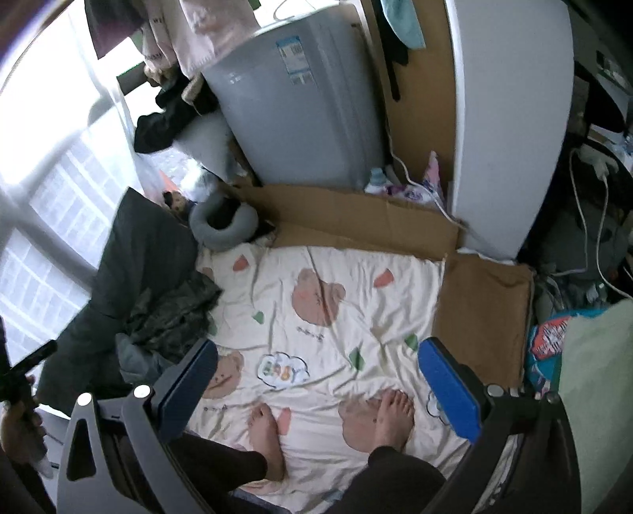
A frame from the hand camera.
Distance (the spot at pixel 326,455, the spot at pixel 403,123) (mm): 1095
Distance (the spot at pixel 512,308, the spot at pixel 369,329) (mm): 422
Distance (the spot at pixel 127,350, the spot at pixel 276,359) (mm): 595
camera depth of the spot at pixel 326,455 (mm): 537
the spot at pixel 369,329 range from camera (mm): 694
